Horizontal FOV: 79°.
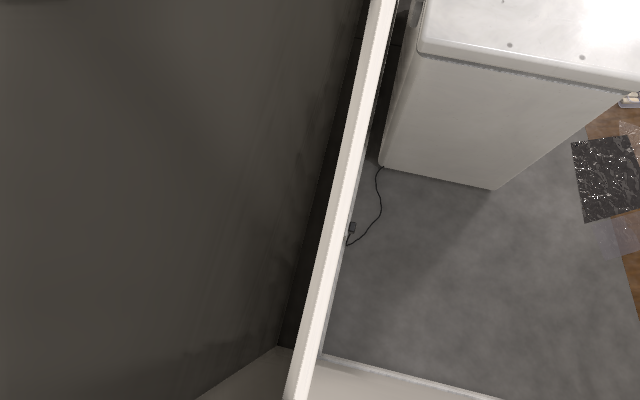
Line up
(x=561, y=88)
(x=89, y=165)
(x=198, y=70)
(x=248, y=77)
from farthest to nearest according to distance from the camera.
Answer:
(x=561, y=88), (x=248, y=77), (x=198, y=70), (x=89, y=165)

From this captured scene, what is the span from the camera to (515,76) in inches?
36.84

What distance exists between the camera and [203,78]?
366 millimetres

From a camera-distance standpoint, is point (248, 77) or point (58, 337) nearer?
point (58, 337)

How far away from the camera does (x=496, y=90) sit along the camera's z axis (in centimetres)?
100.2

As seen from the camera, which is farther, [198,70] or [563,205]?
[563,205]

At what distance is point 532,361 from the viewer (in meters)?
1.478

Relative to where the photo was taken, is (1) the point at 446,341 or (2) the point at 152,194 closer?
(2) the point at 152,194

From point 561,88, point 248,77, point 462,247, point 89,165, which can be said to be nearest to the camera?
point 89,165

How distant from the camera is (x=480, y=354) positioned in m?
1.488

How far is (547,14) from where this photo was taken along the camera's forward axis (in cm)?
90.0

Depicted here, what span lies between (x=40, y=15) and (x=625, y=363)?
1952mm

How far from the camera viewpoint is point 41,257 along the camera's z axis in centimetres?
21.6

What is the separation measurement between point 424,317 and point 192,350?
1201mm

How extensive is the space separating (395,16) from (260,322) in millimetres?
1520

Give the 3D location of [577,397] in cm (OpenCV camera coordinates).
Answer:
(95.4, 73.2, 144.1)

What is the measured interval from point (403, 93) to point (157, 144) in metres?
0.938

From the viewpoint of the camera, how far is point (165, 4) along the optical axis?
0.916 ft

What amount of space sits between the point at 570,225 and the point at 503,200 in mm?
285

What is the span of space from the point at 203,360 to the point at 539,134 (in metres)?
1.089

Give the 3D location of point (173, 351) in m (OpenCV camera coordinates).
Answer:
(-0.167, 0.173, 0.444)

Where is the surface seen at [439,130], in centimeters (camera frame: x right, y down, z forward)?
(38.7, -22.5, 126.0)

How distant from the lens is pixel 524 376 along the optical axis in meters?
1.464
